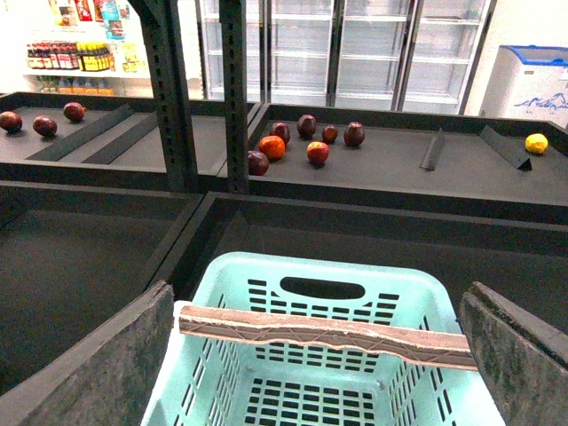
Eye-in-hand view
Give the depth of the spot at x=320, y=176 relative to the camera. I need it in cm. 112.0
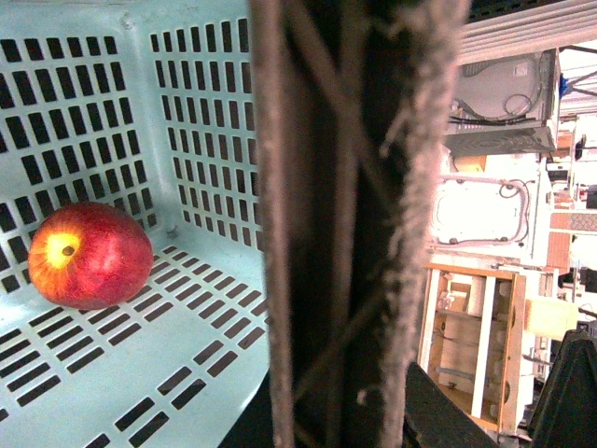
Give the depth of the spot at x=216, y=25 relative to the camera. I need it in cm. 24.9
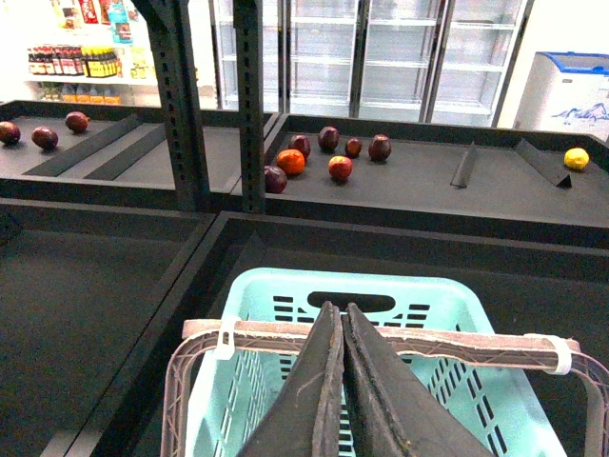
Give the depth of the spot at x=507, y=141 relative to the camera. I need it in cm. 146.1
